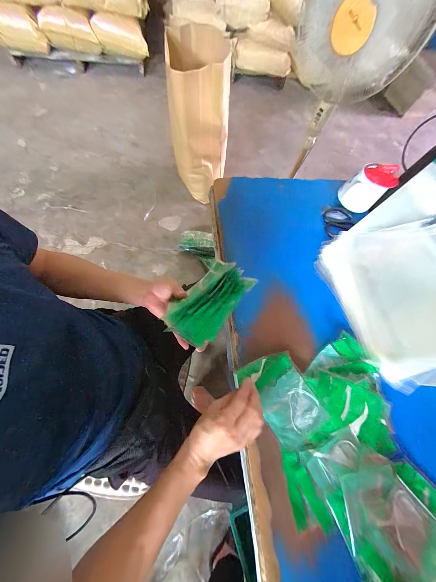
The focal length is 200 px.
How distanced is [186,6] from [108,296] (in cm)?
254.2

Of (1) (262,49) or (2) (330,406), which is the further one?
(1) (262,49)

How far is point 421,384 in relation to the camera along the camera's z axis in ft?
1.300

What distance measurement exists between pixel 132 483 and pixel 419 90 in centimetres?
283.9

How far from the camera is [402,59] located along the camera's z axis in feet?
4.726

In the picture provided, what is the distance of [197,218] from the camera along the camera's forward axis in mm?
1359

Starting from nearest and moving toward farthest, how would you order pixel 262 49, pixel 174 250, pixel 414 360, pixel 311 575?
1. pixel 311 575
2. pixel 414 360
3. pixel 174 250
4. pixel 262 49

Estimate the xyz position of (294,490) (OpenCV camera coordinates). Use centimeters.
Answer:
(12.4, 32.4, 32.2)

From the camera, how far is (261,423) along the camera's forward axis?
0.315m

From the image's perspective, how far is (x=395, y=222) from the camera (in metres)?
0.506

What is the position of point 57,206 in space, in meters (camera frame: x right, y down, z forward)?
(-1.053, -0.553, 1.304)

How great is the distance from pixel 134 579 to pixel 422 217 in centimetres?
87.0

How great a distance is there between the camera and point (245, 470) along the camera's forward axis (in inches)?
13.85

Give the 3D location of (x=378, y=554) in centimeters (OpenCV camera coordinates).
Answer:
(24.4, 40.0, 30.3)

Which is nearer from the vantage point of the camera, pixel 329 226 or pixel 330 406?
pixel 330 406

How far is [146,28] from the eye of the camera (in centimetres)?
164.8

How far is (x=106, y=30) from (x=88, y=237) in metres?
1.947

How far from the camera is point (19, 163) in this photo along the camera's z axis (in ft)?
4.627

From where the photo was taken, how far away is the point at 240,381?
0.350 meters

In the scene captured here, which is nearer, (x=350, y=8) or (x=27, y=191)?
(x=350, y=8)

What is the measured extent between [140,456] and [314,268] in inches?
22.42

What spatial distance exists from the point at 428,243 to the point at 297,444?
62.6 cm

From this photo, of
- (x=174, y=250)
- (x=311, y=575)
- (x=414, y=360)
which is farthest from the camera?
(x=174, y=250)
